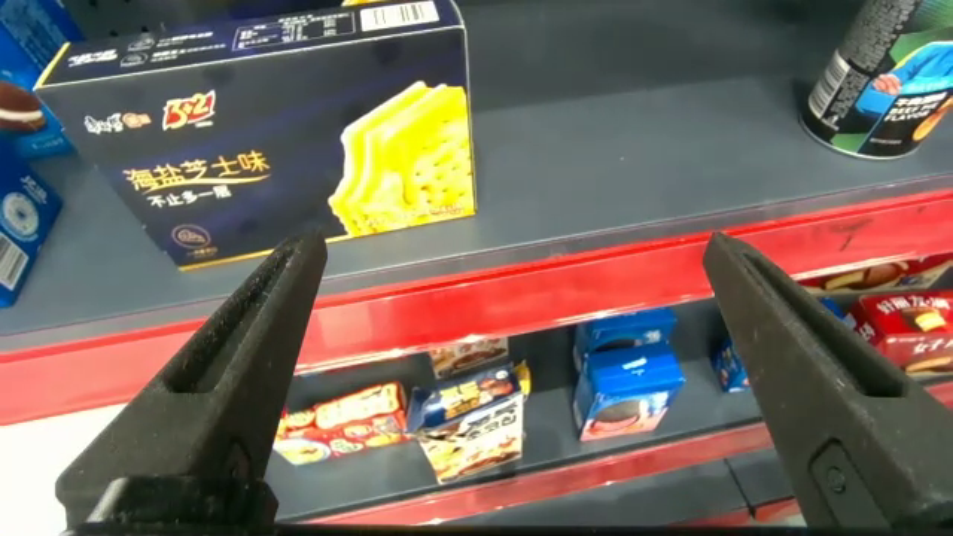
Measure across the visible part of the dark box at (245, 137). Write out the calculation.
True size ≈ 16.3 cm
Edges: (93, 162), (469, 101)
Size in pixels = √((469 - 93)² + (162 - 101)²) = 381 px
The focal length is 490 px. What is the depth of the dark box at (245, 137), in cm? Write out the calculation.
Distance from the camera = focal length · true size / size in pixels = 490 · 16.3 / 381 = 21.0 cm
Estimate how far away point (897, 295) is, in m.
0.577
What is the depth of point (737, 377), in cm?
60.4
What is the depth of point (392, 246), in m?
0.263
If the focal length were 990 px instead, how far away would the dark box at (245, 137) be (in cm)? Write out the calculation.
Distance from the camera = focal length · true size / size in pixels = 990 · 16.3 / 381 = 42.4 cm
